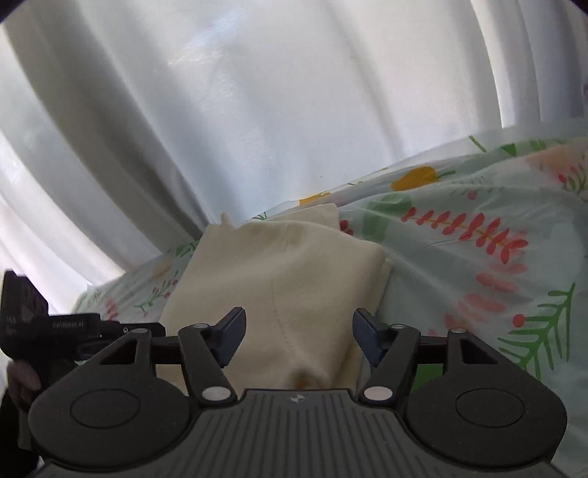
Need to know the nearer one: the floral sheet at column 478, row 239 or the point at column 207, row 140. -> The floral sheet at column 478, row 239
Which one is more distant from the lens: the point at column 312, row 192 or the point at column 475, row 186? -> The point at column 312, row 192
Which one is deeper in the image, the point at column 154, row 93 or the point at column 154, row 150? -> The point at column 154, row 150
camera to the point at column 273, row 407 longer than camera to the point at column 468, row 254? True or false? -> False
